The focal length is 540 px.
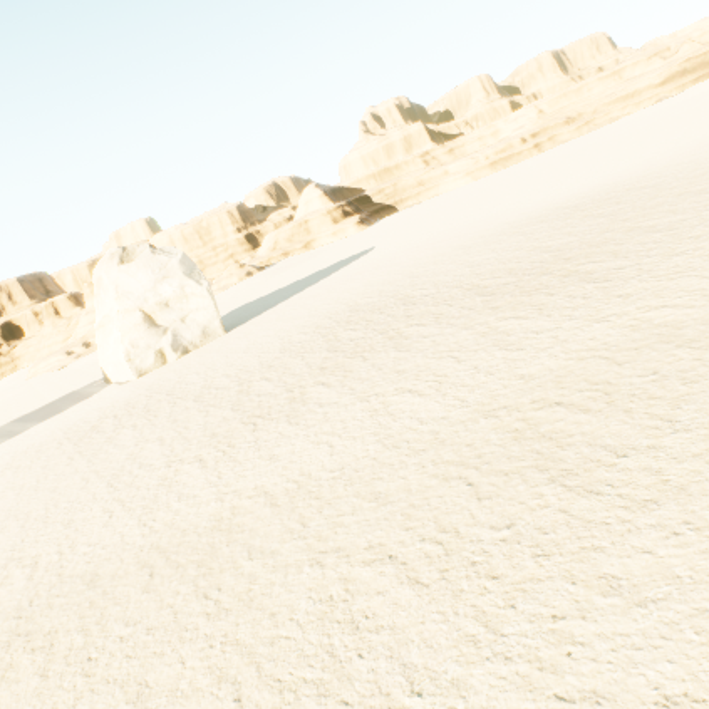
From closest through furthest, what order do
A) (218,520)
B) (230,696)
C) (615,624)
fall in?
1. (615,624)
2. (230,696)
3. (218,520)

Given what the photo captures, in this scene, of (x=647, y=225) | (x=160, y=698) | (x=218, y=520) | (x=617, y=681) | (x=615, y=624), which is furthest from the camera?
(x=647, y=225)

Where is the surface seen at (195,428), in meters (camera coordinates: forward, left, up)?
(15.59, 4.57, -2.09)

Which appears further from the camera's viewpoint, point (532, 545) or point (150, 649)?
point (150, 649)

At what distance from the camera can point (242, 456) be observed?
1193 cm

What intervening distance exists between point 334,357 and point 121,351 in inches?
704

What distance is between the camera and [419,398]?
10944 millimetres

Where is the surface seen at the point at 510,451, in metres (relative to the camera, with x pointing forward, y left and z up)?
(7.76, -2.23, -1.38)

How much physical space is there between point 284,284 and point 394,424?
3955 centimetres

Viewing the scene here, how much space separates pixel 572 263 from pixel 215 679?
14.0 m

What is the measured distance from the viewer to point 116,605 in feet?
27.1

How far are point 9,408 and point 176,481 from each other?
38167 mm

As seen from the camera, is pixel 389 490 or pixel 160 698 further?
pixel 389 490

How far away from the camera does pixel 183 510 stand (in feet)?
34.5

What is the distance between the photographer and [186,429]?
15.8 m

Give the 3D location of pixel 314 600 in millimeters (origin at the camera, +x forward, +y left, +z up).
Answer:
(6527, 476, -2896)

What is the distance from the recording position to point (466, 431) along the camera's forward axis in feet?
29.0

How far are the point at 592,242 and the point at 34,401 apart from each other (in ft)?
128

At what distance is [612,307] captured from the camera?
37.0 ft

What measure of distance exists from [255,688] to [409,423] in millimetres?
5253

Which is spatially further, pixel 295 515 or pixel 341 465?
pixel 341 465

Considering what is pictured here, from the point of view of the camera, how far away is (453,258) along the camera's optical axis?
81.4 ft

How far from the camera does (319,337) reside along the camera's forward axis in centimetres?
2038
